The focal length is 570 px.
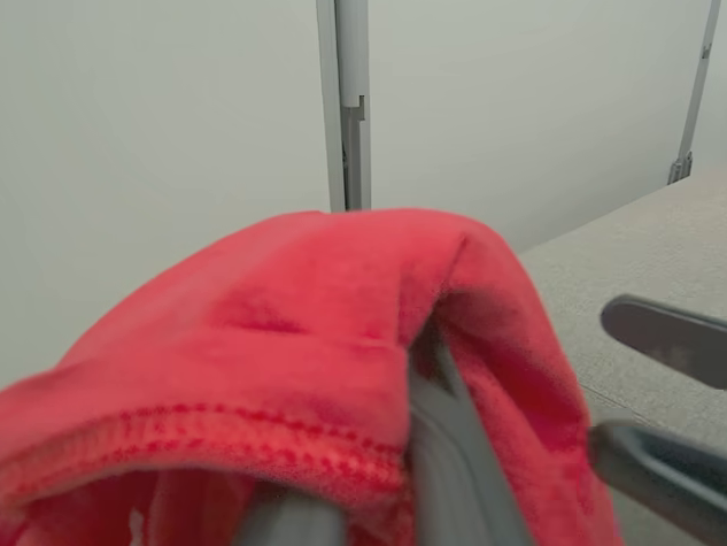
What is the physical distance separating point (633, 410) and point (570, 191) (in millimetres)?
846

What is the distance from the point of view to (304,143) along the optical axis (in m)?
0.722

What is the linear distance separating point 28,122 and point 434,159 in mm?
553

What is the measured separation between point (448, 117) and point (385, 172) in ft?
0.469

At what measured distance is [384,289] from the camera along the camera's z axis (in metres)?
0.080

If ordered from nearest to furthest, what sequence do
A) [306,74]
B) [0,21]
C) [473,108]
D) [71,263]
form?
[0,21], [71,263], [306,74], [473,108]

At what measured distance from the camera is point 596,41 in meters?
1.048

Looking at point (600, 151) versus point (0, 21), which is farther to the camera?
point (600, 151)

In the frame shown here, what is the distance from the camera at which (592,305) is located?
52.5cm

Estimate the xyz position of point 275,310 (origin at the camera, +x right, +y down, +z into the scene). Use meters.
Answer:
(-0.012, 0.005, 0.077)

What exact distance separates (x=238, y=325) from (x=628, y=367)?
1.479 feet

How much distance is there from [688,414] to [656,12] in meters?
1.058

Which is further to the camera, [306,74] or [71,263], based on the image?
[306,74]

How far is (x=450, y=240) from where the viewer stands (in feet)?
0.296

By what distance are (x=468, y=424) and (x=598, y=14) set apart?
115.4cm

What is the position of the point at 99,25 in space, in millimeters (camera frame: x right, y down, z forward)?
(-245, -231, 533)

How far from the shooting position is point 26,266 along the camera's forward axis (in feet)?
1.857

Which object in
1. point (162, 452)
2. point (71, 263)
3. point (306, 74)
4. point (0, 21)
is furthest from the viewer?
point (306, 74)

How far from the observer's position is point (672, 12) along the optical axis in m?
1.188

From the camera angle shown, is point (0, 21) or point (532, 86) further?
point (532, 86)

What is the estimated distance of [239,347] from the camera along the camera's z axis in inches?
2.84

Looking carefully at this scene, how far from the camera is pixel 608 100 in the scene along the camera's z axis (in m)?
1.153

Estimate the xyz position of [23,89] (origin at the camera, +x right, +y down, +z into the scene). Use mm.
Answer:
(-303, -165, 513)
